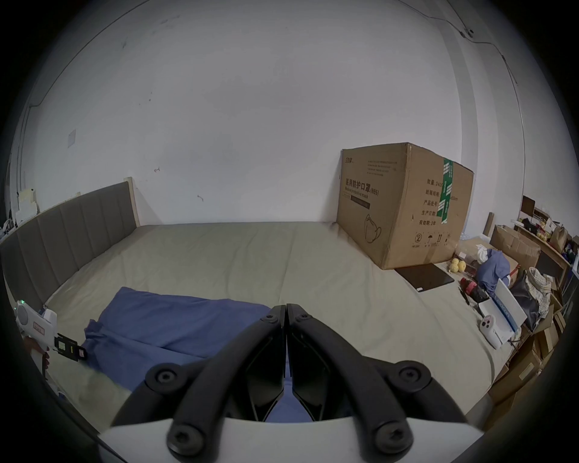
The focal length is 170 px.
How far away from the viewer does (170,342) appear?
0.281 meters

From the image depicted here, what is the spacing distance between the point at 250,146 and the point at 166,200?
69.7 cm

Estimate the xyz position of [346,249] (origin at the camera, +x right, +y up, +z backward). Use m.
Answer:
(0.265, -0.084, -0.778)

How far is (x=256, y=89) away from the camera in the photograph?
31.48 inches

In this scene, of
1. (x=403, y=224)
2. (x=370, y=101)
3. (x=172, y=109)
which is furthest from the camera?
(x=370, y=101)

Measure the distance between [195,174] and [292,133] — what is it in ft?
2.181

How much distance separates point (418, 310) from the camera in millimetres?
401

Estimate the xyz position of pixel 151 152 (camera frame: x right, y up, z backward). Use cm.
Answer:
(-95.6, 55.0, -84.4)

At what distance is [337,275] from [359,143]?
2.958 feet

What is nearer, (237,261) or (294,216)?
(237,261)

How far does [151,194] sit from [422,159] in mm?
1560

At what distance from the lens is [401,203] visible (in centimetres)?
52.3

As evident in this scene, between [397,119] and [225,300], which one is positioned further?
[397,119]

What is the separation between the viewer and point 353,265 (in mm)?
652

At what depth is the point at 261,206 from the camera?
1.094 meters

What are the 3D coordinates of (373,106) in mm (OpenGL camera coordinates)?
(578, 864, -885)

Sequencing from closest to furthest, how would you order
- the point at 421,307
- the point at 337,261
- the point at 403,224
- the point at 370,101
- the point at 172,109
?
the point at 421,307 < the point at 403,224 < the point at 337,261 < the point at 172,109 < the point at 370,101

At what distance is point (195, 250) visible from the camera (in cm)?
70.5

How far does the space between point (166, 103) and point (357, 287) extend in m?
1.498

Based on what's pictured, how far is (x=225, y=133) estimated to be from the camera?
0.890 metres

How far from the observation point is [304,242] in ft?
2.737

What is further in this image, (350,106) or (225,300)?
(350,106)

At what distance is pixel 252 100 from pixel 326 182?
71.1cm
